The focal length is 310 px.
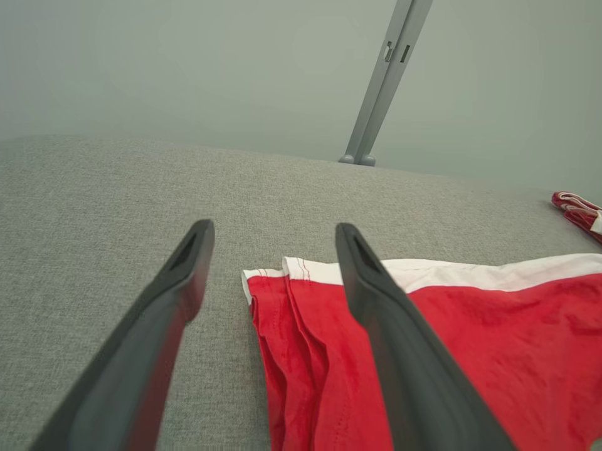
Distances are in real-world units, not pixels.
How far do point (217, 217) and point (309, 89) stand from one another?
1.444 feet

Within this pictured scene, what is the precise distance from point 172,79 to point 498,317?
1.880ft

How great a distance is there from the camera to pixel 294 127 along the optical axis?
0.668 m

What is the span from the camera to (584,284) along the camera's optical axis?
0.243 m

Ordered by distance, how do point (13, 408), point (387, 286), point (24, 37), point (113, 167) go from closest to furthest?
point (387, 286) → point (13, 408) → point (113, 167) → point (24, 37)

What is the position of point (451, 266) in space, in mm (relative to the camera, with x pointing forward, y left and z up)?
(266, -123, -34)

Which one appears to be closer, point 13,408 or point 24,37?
point 13,408

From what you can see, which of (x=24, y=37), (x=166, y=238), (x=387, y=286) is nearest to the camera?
(x=387, y=286)

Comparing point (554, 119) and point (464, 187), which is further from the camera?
point (554, 119)

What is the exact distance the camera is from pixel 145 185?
0.940ft

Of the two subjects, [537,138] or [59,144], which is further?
[537,138]

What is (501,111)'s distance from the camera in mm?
758

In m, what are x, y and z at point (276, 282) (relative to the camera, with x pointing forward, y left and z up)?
(0.221, 0.017, -0.041)

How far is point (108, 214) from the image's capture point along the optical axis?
0.805 feet

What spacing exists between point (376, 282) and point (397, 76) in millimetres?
676

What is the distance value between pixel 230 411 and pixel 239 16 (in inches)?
21.80

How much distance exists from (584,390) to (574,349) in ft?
0.091

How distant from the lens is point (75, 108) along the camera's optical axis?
1.638 feet

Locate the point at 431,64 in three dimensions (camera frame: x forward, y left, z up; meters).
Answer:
(0.652, -0.271, 0.336)

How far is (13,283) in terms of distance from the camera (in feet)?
0.589

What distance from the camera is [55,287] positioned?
185 millimetres

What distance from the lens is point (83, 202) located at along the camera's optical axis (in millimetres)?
249

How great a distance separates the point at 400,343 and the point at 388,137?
749 millimetres
